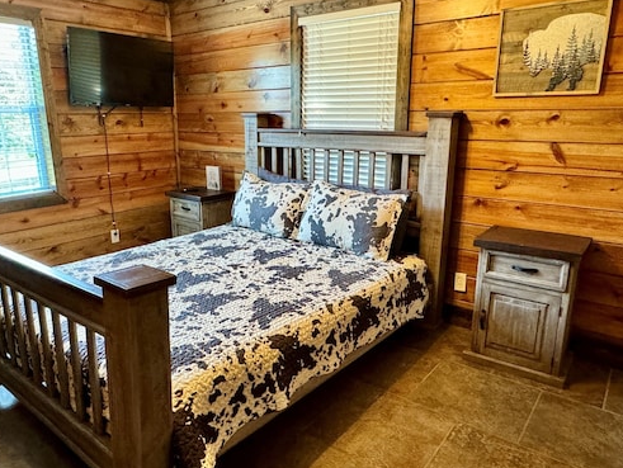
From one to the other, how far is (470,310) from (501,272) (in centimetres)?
59

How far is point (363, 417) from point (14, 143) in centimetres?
306

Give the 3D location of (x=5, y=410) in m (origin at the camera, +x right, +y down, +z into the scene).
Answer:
(-1.41, 0.81, 2.04)

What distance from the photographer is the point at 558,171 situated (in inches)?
100

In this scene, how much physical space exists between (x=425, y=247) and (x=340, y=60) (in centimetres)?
142

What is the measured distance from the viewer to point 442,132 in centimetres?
270

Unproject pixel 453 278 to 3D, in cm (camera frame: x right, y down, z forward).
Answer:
(91, 29, 301)

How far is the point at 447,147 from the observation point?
106 inches

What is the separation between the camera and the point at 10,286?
174 centimetres

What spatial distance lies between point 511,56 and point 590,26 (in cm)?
36

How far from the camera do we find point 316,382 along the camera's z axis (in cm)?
201

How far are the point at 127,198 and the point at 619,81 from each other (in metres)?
3.58

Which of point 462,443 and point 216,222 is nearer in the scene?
point 462,443

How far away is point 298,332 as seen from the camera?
6.03 ft

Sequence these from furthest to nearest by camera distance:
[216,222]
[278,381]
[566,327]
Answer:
1. [216,222]
2. [566,327]
3. [278,381]

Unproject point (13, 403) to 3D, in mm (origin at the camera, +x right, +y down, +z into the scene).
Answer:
(-1408, 803, 2092)

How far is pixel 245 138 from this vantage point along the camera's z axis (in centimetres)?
368

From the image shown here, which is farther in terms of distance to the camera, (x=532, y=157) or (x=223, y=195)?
(x=223, y=195)

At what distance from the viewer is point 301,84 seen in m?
3.40

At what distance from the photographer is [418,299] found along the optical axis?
2.72 m

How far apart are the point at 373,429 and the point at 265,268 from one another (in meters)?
0.95

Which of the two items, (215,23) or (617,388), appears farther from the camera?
(215,23)

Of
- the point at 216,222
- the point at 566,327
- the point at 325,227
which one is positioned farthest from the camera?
the point at 216,222
